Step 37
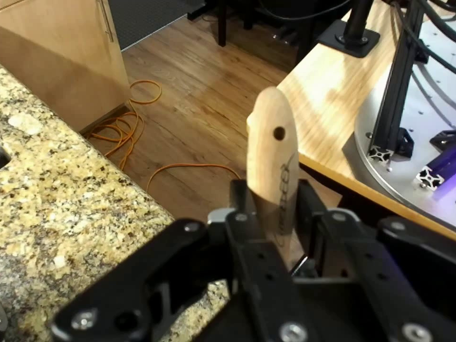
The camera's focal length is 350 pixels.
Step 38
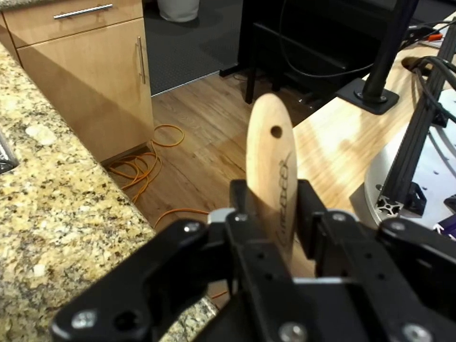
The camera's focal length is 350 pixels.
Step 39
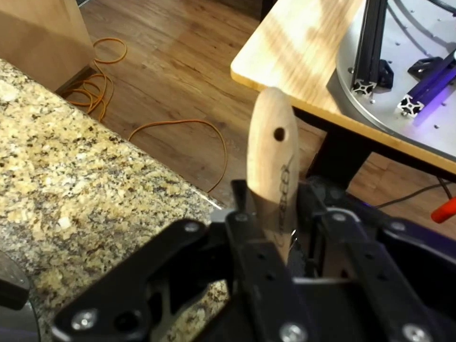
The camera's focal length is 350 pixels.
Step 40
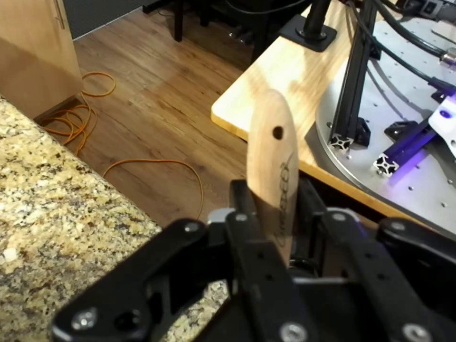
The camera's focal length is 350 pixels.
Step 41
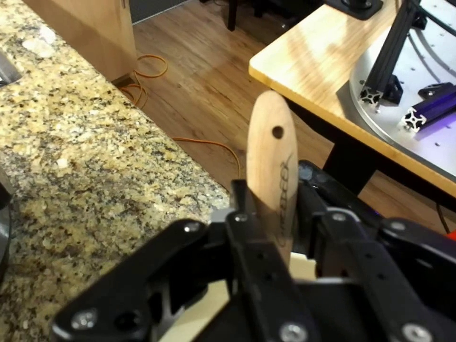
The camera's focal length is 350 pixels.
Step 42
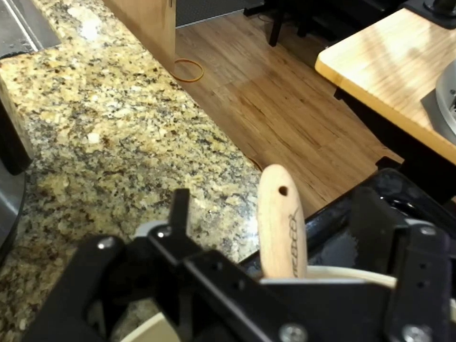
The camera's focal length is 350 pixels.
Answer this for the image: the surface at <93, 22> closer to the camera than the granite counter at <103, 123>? no
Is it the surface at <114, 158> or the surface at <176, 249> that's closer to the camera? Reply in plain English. The surface at <176, 249> is closer.
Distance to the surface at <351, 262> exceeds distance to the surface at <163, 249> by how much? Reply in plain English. Approximately 15.1 cm.
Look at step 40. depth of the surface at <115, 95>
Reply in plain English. Approximately 171.8 cm.
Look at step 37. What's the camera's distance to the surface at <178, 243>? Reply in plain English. It's 11.0 cm away.
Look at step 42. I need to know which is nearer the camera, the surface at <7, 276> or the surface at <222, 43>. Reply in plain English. The surface at <7, 276> is closer to the camera.
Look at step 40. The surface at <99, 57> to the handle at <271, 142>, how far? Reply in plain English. I'd say 196.2 cm.
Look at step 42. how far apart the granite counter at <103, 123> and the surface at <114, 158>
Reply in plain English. The distance is about 5.3 cm.
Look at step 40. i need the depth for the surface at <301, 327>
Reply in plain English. 7.1 cm, roughly.
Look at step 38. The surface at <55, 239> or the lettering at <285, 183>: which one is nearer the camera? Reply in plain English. The lettering at <285, 183> is in front.
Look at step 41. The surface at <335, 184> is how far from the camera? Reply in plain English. Maybe 36.9 cm.
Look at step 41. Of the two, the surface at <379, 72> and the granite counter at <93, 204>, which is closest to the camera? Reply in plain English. Looks like the granite counter at <93, 204>.
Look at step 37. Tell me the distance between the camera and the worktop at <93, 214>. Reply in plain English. I'd say 43.7 cm.
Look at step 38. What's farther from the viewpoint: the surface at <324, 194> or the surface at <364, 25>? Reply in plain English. The surface at <364, 25>.
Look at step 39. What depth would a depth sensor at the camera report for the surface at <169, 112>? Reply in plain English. Somewhere near 155.9 cm.
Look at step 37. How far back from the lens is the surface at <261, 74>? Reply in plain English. Maybe 193.1 cm.
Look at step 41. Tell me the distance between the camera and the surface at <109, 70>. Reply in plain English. It's roughly 158.9 cm from the lens.
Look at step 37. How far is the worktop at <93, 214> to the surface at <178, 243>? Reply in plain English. I'd say 36.4 cm.
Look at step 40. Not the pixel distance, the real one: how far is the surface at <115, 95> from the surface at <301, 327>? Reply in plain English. About 179.4 cm apart.
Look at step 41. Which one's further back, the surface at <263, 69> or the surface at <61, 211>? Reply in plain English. The surface at <263, 69> lies farther out.
